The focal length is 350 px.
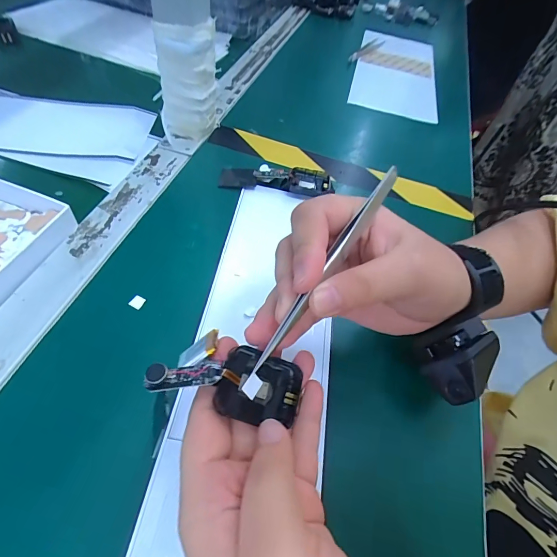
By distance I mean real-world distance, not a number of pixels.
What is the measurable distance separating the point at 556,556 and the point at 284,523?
19.8 cm

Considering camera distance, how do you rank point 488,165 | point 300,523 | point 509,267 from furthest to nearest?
point 488,165 → point 509,267 → point 300,523

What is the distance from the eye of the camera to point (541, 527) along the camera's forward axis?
21.1 centimetres

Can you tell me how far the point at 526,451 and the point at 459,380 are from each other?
0.262 feet

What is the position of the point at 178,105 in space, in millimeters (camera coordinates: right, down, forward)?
(-101, -175, 355)

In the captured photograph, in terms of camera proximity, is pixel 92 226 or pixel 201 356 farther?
pixel 92 226

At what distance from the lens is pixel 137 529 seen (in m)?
0.184

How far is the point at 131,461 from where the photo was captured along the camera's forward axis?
23.7cm

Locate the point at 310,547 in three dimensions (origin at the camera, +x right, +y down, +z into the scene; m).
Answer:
(0.010, 0.086, 0.113)

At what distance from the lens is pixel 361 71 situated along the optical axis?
592 mm

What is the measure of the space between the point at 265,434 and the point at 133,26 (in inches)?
23.36

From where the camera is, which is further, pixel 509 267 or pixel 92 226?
pixel 92 226

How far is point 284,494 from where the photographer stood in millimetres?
127

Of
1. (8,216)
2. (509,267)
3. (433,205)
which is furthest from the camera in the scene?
(433,205)

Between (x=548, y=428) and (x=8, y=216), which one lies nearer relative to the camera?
(x=548, y=428)

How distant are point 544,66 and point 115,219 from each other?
748 millimetres

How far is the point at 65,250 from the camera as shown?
279mm

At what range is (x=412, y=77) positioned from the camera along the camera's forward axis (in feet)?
1.878

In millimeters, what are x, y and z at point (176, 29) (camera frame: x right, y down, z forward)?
(-86, -211, 297)

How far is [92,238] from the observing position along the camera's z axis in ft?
0.950

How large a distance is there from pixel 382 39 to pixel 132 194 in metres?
0.555

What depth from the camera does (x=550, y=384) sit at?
0.248 m

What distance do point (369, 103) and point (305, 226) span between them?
64.5 cm
